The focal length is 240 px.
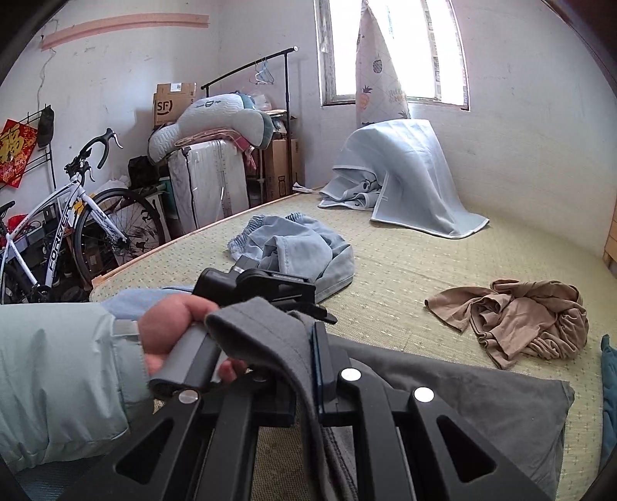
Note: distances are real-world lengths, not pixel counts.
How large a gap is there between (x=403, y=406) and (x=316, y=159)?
1.693 metres

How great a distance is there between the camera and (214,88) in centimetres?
157.3

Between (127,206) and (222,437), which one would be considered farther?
(127,206)

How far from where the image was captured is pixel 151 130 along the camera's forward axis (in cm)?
138.9

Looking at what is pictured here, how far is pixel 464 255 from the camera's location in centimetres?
59.3

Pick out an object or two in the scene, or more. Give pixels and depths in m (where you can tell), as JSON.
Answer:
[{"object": "tan garment", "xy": [521, 320]}, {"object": "light blue trousers", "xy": [293, 251], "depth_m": 0.451}, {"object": "green mat", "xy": [405, 270], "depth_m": 0.544}]

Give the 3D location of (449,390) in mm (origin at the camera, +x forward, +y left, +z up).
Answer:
(240, -192, -163)

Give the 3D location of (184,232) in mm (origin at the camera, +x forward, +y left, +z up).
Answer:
(1316, 733, 212)

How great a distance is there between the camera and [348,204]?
0.990 metres

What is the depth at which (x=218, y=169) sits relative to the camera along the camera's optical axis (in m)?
1.105

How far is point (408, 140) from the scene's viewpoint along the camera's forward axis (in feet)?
2.851

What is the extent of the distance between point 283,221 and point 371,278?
0.969 ft

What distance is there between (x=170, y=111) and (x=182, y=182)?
68.6cm

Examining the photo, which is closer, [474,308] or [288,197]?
[474,308]

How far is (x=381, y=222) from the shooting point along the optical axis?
2.659 ft

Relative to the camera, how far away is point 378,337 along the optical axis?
36.8 cm

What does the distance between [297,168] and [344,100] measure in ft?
1.946
